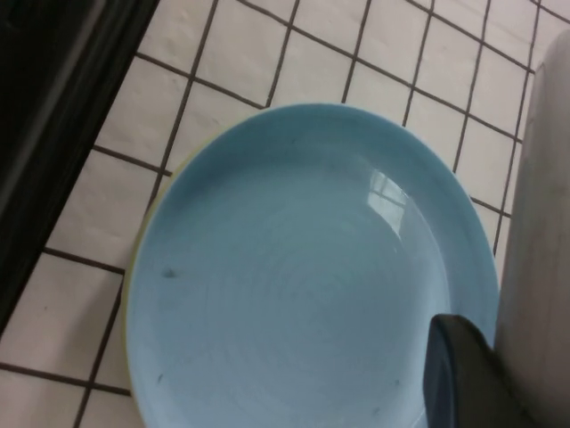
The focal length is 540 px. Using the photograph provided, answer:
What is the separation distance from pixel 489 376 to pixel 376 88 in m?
0.259

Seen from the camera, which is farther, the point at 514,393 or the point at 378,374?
the point at 378,374

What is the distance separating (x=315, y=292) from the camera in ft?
0.884

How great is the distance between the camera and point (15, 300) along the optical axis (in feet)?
0.749

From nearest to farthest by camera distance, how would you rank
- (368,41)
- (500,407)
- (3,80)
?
1. (500,407)
2. (3,80)
3. (368,41)

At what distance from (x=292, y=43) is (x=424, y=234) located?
0.422ft

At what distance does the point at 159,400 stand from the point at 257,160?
11.5 cm

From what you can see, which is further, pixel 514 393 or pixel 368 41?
pixel 368 41

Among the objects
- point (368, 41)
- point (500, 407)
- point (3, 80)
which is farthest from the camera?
point (368, 41)

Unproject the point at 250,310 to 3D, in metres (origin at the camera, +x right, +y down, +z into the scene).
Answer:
(-0.017, 0.043, 0.256)

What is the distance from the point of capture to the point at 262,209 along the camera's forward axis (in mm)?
264

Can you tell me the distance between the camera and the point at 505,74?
1.216 ft

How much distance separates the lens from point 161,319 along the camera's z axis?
0.236m

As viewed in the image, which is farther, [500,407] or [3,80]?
[3,80]

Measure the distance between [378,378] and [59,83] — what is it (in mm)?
204

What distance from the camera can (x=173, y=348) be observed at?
237 mm

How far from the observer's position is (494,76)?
0.366 metres

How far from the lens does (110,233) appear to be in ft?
0.812

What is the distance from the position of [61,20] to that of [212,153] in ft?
0.291

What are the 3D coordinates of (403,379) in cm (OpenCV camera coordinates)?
(6.0, 8.3, 28.1)

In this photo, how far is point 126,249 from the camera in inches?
9.79

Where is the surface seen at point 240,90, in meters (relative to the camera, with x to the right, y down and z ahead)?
(-0.024, -0.068, 0.286)
